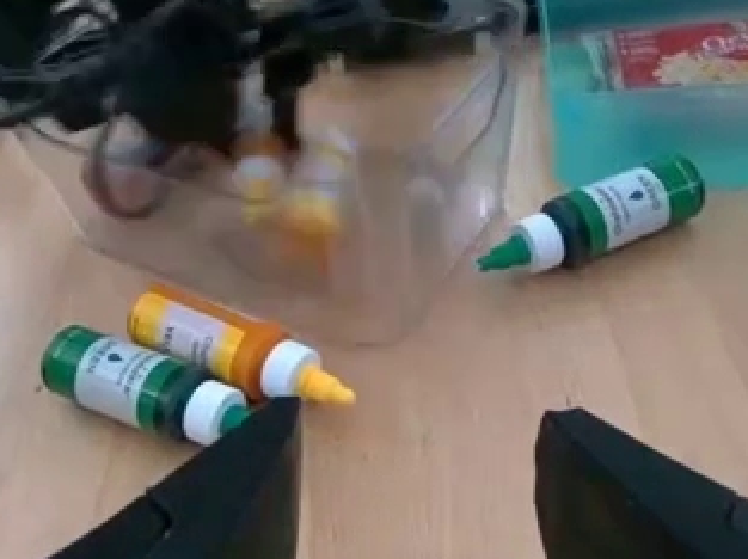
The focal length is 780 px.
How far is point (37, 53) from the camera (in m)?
0.30
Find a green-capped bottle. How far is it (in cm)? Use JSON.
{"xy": [629, 206], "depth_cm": 38.0}
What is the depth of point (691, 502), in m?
0.07
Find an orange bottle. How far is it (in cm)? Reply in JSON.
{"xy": [182, 326], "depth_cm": 35.8}
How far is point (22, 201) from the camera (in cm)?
51.0
